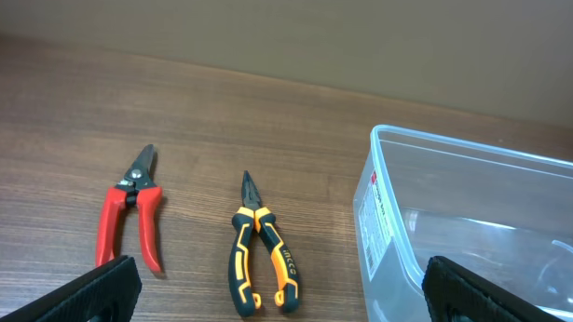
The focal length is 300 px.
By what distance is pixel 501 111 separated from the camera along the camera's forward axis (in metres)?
0.65

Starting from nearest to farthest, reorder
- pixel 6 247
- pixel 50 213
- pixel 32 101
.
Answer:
pixel 6 247
pixel 50 213
pixel 32 101

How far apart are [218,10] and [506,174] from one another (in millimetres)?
497

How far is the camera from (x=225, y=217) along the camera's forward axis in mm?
306

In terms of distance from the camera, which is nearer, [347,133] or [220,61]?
[347,133]

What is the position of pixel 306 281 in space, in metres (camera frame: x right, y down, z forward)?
(0.017, 0.107, 0.267)

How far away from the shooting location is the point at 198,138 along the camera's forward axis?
1.315 feet

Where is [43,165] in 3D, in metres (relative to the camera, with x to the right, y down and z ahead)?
(-0.257, 0.004, 0.314)

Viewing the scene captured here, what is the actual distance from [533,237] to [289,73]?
18.20 inches

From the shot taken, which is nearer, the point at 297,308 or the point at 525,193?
the point at 297,308

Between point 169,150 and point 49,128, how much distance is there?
0.14m

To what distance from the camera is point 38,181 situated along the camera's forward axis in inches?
11.69

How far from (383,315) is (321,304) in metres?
0.05

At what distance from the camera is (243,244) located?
264mm

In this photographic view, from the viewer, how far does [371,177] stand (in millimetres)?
282

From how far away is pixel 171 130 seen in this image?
0.40 metres

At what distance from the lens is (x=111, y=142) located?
0.36 metres

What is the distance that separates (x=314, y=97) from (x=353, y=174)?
8.38 inches

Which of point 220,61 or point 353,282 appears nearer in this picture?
point 353,282

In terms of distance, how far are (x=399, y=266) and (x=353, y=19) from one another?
475 mm

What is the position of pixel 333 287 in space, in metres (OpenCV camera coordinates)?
(0.041, 0.113, 0.268)

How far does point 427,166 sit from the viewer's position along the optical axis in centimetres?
32.3

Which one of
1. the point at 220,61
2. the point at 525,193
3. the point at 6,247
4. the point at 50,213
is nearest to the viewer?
the point at 6,247
